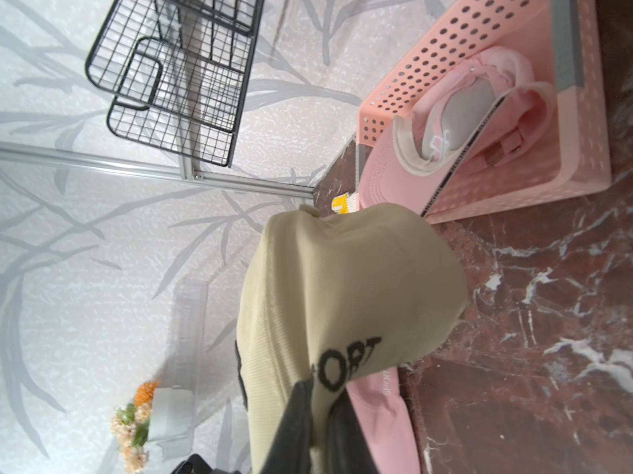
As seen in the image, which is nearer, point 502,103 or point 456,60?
point 502,103

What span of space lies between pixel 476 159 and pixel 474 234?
0.285ft

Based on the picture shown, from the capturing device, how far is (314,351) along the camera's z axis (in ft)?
0.267

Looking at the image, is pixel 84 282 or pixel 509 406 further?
pixel 84 282

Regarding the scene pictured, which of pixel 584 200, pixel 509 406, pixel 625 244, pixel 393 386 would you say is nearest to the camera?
pixel 625 244

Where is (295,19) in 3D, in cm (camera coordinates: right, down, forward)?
(-3.4, -32.8, 43.8)

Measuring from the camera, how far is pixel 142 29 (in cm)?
44.0

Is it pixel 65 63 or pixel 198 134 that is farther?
pixel 198 134

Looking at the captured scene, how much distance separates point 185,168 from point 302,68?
43.1 centimetres

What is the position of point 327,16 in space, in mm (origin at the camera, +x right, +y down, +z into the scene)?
(18, -331, 437)

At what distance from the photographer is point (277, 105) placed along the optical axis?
1.970 feet

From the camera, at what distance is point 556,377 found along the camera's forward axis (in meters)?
0.254

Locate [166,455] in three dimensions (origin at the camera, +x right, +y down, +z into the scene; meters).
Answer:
(-0.313, 0.426, 0.560)

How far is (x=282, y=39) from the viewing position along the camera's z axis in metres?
0.469

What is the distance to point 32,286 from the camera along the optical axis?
636 millimetres

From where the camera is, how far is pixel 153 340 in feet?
2.274

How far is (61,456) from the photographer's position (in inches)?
22.70

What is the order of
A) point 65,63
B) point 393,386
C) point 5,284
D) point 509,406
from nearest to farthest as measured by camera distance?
1. point 509,406
2. point 393,386
3. point 65,63
4. point 5,284

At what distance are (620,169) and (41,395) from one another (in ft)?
3.295

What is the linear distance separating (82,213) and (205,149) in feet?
1.162

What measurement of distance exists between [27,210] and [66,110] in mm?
276

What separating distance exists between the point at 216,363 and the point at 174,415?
15.9 centimetres

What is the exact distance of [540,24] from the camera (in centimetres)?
28.1
